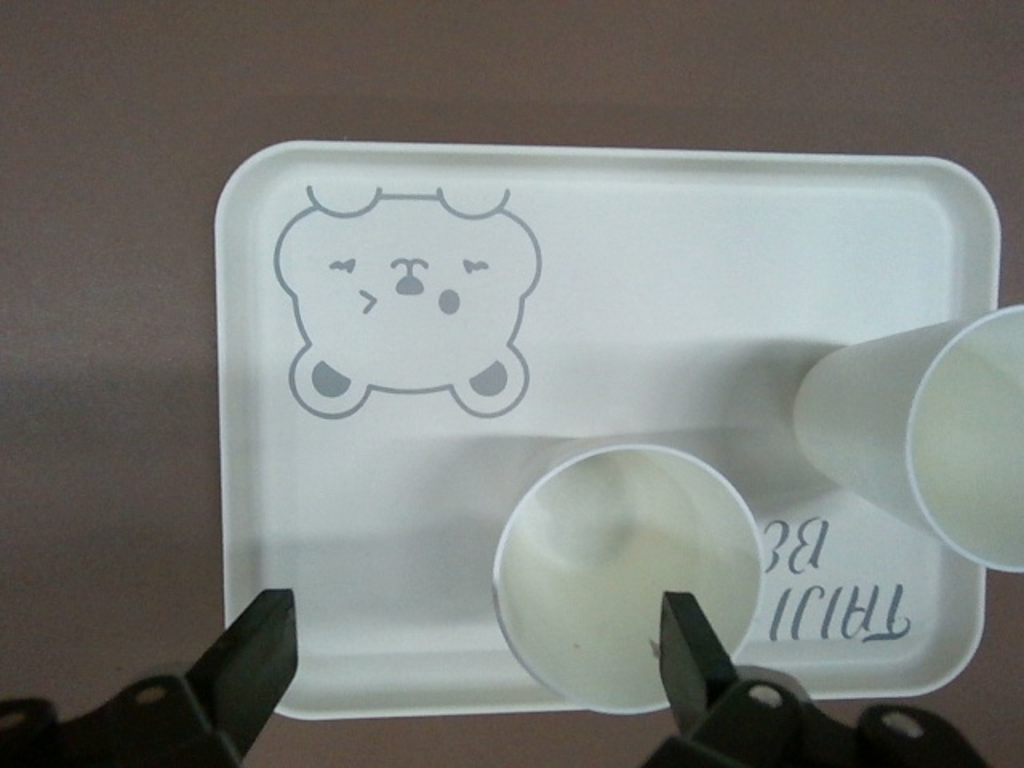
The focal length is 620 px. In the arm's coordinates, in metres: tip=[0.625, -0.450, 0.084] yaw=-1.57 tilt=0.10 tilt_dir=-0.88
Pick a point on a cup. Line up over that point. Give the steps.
Cup: at (628, 524)
Going straight down, the gripper lands at: (476, 539)
Offset right in the image: about 0.062 m
Offset up in the image: about 0.004 m
Image right, in the arm's axes = (cos(yaw), sin(yaw)) = (cos(-1.57), sin(-1.57)) = (0.001, -1.000)
Image up, in the arm's axes = (-sin(yaw), cos(yaw)) = (1.000, 0.001)
Move = offset right * image right + offset up * image up = 0.062 * (0.001, -1.000) + 0.004 * (1.000, 0.001) = (0.004, -0.062) m
New position = tip + move = (0.625, -0.450) + (0.004, -0.062) = (0.629, -0.512) m
Length of the move = sqrt(0.004^2 + (-0.062)^2) = 0.062 m
Lined up before the move (within 0.02 m)? 0.062 >= 0.02, so no
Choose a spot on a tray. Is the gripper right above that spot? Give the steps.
Tray: at (439, 311)
Going straight down, the gripper lands at: (476, 539)
Offset right in the image: about -0.013 m
Offset up in the image: about 0.092 m
Image right, in the arm's axes = (cos(yaw), sin(yaw)) = (cos(-1.57), sin(-1.57)) = (0.001, -1.000)
Image up, in the arm's axes = (-sin(yaw), cos(yaw)) = (1.000, 0.001)
Move = offset right * image right + offset up * image up = -0.013 * (0.001, -1.000) + 0.092 * (1.000, 0.001) = (0.092, 0.013) m
New position = tip + move = (0.625, -0.450) + (0.092, 0.013) = (0.717, -0.437) m
Length of the move = sqrt(0.092^2 + 0.013^2) = 0.093 m
Lined up (within 0.02 m)? 0.093 >= 0.02, so no
